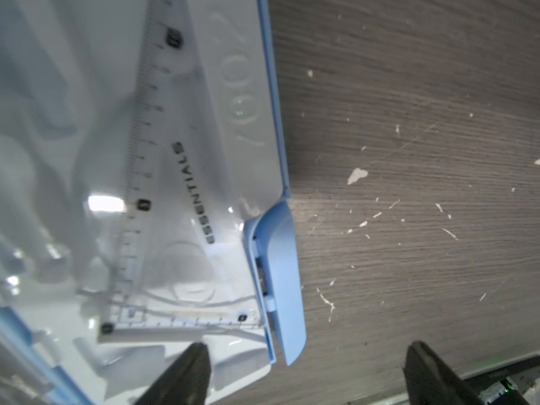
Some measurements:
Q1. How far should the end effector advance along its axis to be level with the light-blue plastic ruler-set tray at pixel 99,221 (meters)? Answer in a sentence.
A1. Along the gripper's pointing direction, the light-blue plastic ruler-set tray at pixel 99,221 lies ahead of the fingertips by 0.011m.

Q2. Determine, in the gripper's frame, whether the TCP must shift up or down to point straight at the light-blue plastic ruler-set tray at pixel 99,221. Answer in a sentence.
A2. In the gripper's own frame, pointing straight at the light-blue plastic ruler-set tray at pixel 99,221 requires the gripper to move up.

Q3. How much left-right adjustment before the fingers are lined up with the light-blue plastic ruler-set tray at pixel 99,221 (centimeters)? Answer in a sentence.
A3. The side offset from the fingertips to the light-blue plastic ruler-set tray at pixel 99,221 works out to 6.2cm to the left.

